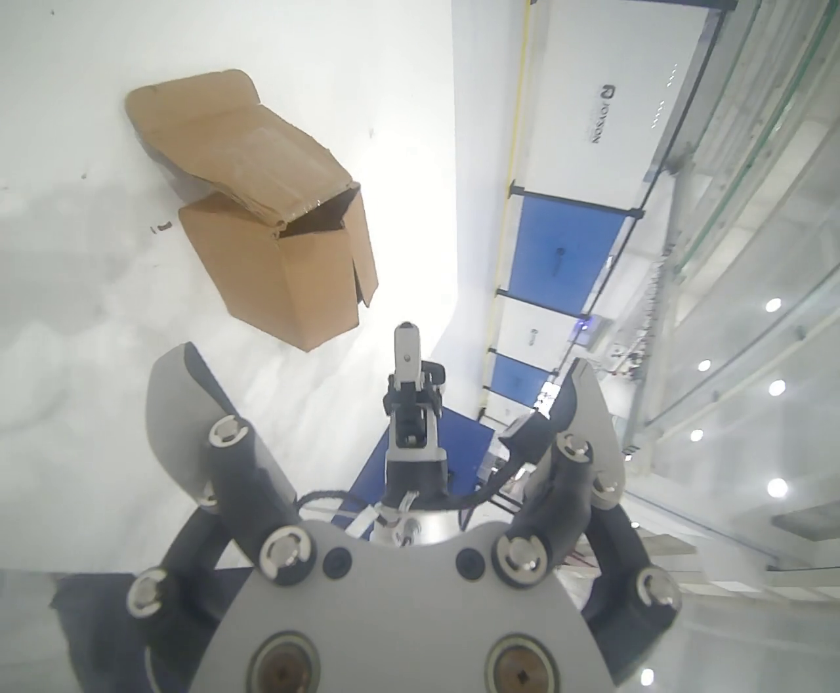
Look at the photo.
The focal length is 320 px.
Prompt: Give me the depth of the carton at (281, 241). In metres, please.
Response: It's 0.151 meters away.

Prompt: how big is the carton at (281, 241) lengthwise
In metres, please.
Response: 0.164 meters or so.

